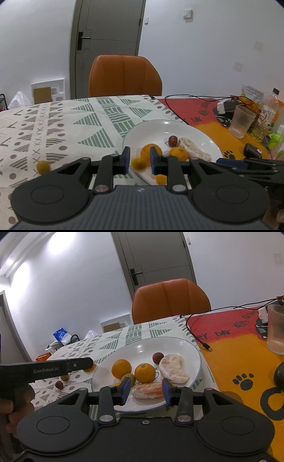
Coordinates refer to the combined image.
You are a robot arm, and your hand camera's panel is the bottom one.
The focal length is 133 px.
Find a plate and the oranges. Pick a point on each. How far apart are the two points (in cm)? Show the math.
Plate: at (191, 345), depth ≈ 24.9 cm
Oranges: at (144, 373), depth ≈ 22.8 cm
Offset across the image ≈ 10.4 cm
Depth offset = 24.9 - 22.8 = 2.1 cm
Total distance = √(offset across the image² + depth offset²) = √(10.4² + 2.1²) = 10.6 cm
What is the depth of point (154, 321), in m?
0.544
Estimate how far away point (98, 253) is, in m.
1.334
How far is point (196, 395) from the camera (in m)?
0.085
